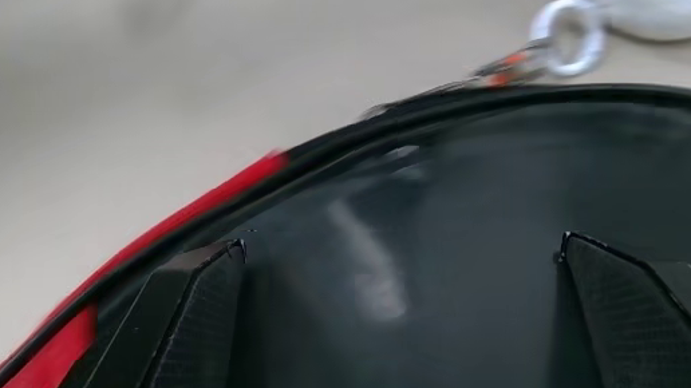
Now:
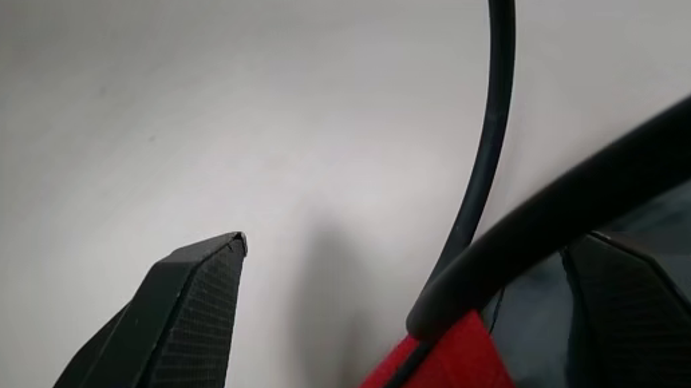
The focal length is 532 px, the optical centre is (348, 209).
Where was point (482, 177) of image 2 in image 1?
moved
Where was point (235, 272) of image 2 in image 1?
on the gripper
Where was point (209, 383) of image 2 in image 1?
on the gripper
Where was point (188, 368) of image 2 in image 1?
on the gripper
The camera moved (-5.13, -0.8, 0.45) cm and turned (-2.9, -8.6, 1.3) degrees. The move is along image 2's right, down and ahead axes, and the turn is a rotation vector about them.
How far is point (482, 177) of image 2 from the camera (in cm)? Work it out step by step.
Same point in image 1: it moved, so can't triangulate
Depth by eye ≈ 11.0 cm
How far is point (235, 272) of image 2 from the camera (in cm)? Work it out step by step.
Same point in image 1: it moves with the camera, so can't triangulate
Depth by eye ≈ 9.2 cm
